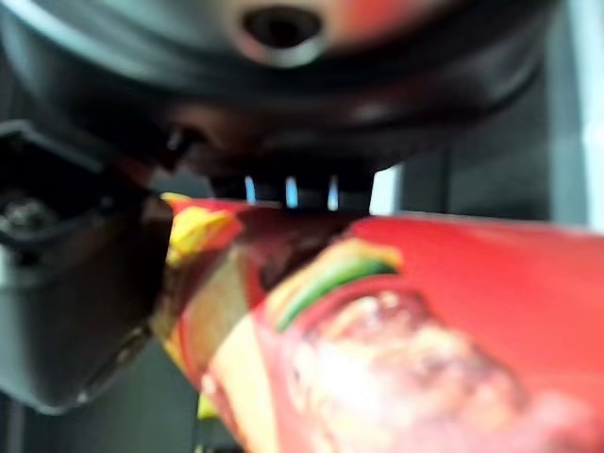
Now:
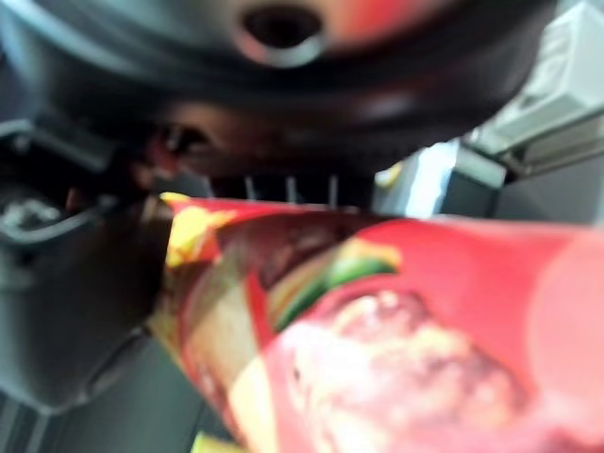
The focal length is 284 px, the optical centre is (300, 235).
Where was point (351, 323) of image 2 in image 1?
moved
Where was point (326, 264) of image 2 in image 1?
moved
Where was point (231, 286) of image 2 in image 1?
moved
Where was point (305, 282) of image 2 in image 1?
moved
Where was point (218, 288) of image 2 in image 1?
moved
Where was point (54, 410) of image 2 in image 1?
on the gripper
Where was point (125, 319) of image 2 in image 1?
on the gripper
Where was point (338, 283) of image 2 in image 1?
moved
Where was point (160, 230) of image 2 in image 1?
on the gripper
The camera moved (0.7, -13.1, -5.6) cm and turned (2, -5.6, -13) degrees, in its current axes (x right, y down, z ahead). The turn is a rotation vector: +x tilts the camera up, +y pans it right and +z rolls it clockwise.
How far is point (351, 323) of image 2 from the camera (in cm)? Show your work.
In image 1: it moved, so can't triangulate
Depth: about 6.3 cm
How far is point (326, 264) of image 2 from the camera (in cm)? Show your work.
In image 1: it moved, so can't triangulate
Depth: about 7.2 cm
